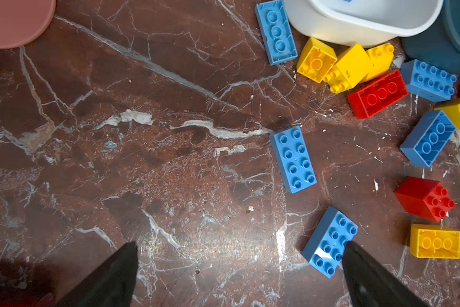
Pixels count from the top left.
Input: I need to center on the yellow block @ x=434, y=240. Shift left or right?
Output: Right.
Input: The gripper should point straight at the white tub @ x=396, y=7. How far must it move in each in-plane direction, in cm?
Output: Right 18.9 cm and up 10.1 cm.
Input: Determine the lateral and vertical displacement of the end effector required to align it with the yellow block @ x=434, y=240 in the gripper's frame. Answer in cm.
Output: Right 24.5 cm and down 14.3 cm.
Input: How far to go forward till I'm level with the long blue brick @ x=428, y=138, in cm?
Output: 17.0 cm.
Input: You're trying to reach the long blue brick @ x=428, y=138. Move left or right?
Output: Right.
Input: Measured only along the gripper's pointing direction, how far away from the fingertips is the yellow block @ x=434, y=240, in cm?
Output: 11.7 cm.
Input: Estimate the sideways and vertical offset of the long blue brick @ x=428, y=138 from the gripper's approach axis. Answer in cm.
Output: Right 23.6 cm and down 3.5 cm.
